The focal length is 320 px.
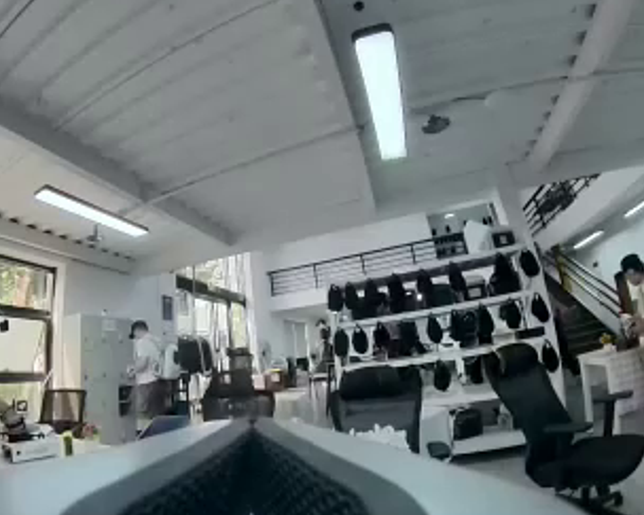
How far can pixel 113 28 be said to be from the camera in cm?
127.9

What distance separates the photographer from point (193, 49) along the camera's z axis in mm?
1582

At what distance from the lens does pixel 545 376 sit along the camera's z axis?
1816 millimetres

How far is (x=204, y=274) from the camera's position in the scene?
502.1 centimetres

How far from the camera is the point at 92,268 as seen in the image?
3.96 metres

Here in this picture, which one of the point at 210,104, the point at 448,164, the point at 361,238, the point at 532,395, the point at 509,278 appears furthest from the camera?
the point at 361,238

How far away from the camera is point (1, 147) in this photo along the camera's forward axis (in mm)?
1728

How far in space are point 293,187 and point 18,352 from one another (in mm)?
4021

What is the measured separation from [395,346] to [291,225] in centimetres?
202.5

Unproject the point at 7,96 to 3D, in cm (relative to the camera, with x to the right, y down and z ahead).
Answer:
(-200.1, -111.5, 135.9)

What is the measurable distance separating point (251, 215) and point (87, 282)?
264.9 cm

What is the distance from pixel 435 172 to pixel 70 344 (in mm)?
4849

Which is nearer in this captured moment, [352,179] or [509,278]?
[509,278]

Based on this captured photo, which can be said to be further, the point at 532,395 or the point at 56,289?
the point at 56,289

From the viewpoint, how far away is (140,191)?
2644mm

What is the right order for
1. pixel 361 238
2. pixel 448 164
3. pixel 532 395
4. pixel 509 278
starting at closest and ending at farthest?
1. pixel 532 395
2. pixel 509 278
3. pixel 448 164
4. pixel 361 238

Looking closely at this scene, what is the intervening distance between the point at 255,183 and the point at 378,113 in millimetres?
1606

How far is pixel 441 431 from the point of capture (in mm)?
2163

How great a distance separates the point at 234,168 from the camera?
9.198 feet

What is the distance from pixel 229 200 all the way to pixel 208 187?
0.36 m

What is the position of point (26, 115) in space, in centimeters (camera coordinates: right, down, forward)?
(-200.5, -104.2, 155.1)

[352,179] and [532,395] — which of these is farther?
[352,179]

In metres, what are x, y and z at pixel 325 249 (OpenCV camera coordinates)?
(0.066, -0.164, 6.185)
